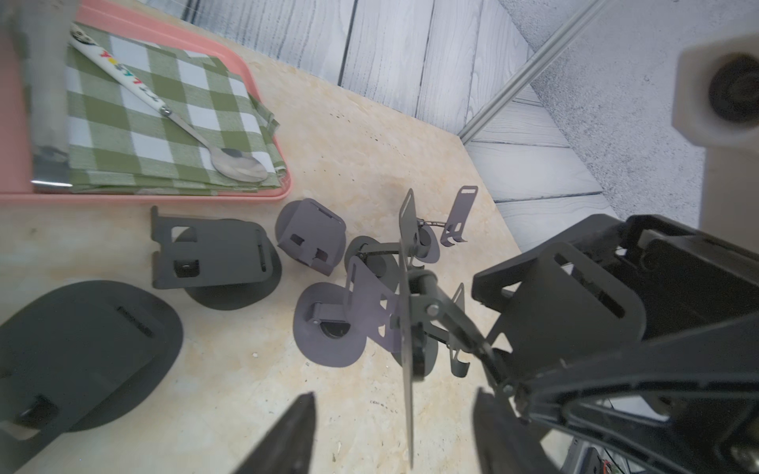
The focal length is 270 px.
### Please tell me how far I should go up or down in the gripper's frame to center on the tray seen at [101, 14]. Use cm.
16.4 up

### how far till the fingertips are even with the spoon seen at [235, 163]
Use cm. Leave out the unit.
20.9

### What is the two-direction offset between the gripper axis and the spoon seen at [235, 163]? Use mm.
151 left, then 42 up

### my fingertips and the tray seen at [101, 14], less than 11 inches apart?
Nope.

